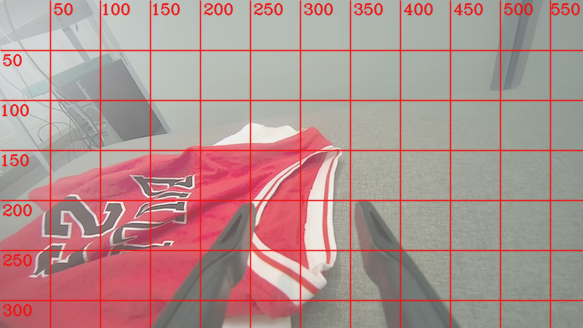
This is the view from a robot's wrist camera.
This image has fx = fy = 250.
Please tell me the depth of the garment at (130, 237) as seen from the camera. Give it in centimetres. 20.5 cm
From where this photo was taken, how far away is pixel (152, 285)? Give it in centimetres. 15.4 cm
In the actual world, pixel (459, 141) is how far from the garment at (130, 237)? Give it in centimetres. 30.5 cm
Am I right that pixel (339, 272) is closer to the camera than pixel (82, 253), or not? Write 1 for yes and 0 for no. 1
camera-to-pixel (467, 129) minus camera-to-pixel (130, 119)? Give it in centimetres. -116.5 cm
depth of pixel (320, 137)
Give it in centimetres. 27.3 cm
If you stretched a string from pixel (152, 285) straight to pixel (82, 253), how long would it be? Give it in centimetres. 9.2 cm
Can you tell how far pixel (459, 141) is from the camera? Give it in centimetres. 22.7 cm
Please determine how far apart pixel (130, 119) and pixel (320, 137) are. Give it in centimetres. 147.3 cm
